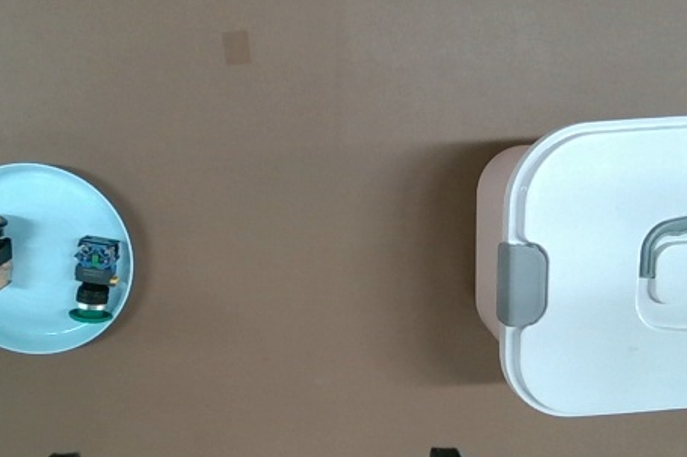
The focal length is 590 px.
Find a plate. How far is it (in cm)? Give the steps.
Pixel: (52, 206)
Endpoints: (31, 164), (31, 353)
Apparent size = 353 - 164 = 189 px
Physical size: about 18.3 cm
Distance from the camera = focal length * physical size / apparent size = 590 * 18.3 / 189 = 57.1 cm
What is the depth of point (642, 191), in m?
0.435
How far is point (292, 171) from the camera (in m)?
0.568
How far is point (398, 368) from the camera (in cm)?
61.8
